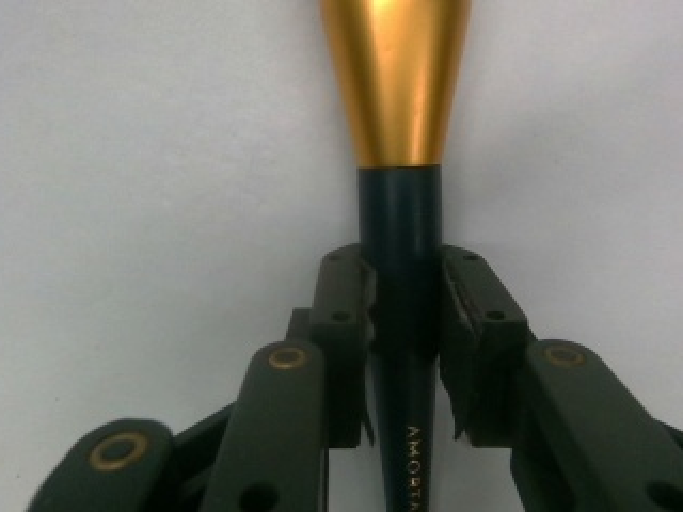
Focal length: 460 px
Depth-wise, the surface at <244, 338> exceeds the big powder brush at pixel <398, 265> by 2.4 cm.
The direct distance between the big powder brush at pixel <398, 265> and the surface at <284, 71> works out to 4.9 cm.
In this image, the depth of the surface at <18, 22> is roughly 9.5 cm.
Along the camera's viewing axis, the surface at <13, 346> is 10.6 cm out.
